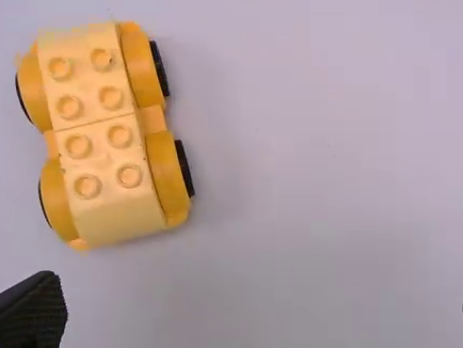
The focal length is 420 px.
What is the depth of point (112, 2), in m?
0.210
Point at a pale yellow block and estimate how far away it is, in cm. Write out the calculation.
Position in the image: (84, 78)
Edge pixels: (44, 84), (124, 64)
Size in pixels = sqrt((124 - 44)**2 + (84 - 64)**2) = 82 px
True size ~ 3.1 cm
Depth = focal length * true size / size in pixels = 420 * 3.1 / 82 = 15.9 cm
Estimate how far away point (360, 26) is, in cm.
22.5
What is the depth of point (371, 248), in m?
0.207
